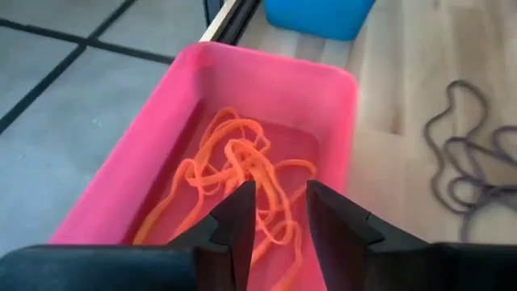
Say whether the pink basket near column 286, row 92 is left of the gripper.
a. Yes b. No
b
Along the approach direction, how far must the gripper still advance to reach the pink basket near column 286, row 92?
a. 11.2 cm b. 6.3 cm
a
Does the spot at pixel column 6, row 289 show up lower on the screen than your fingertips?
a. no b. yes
b
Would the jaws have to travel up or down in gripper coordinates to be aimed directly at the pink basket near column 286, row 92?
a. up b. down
a
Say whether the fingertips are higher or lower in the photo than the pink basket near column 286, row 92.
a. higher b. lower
b
